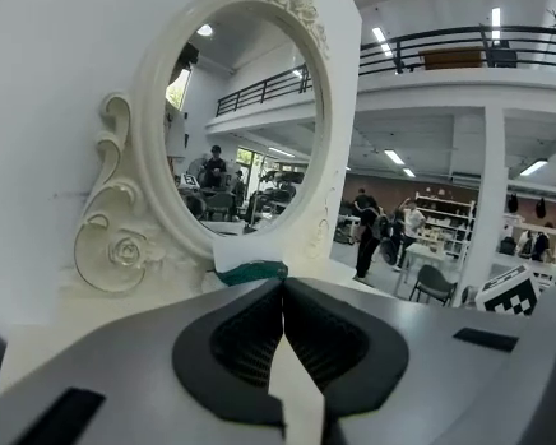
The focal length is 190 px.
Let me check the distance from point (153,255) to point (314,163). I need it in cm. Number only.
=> 46.5
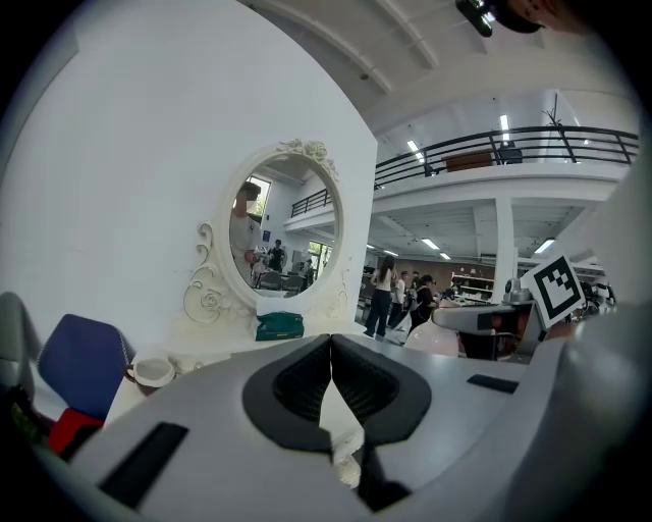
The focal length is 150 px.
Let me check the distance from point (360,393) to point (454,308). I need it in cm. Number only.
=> 15.6
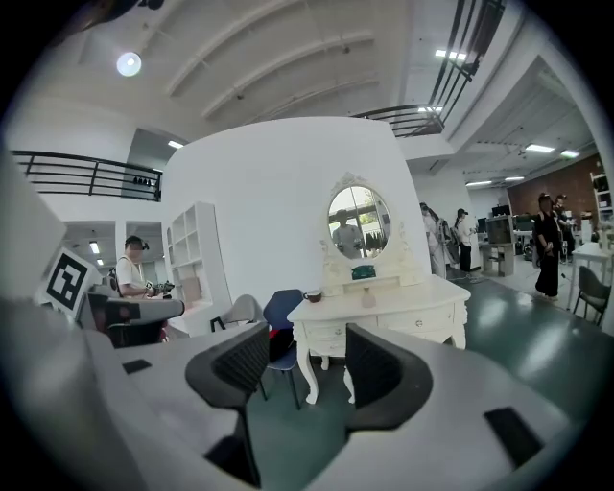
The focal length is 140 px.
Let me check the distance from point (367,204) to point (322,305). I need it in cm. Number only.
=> 75.1
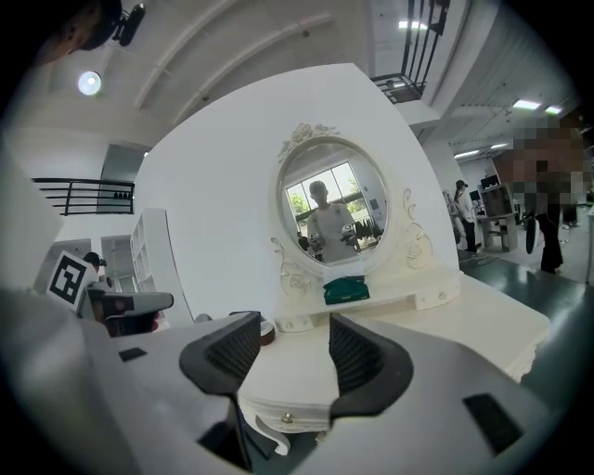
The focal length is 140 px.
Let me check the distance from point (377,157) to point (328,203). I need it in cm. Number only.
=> 26.6
